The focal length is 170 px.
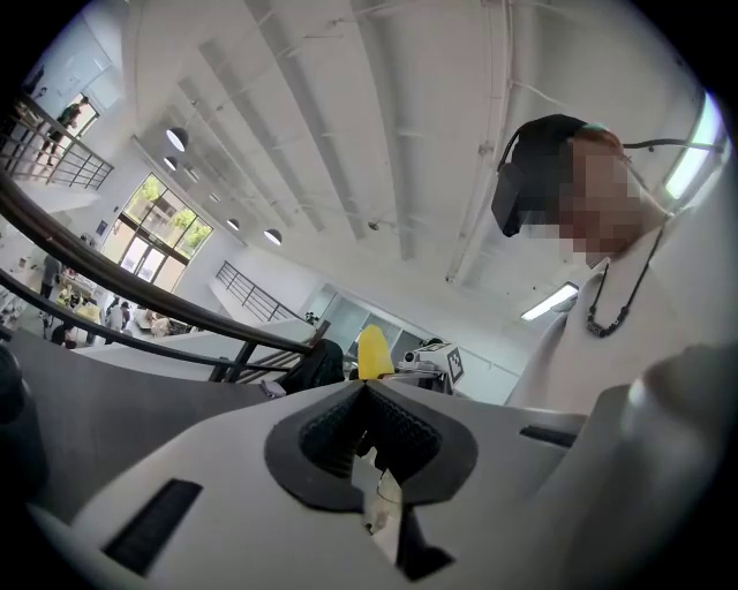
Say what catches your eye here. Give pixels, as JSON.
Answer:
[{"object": "ceiling", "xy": [345, 116]}]

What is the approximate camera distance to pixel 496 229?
2.030 metres

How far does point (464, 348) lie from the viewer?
339.6 cm

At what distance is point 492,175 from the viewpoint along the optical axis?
1.297m
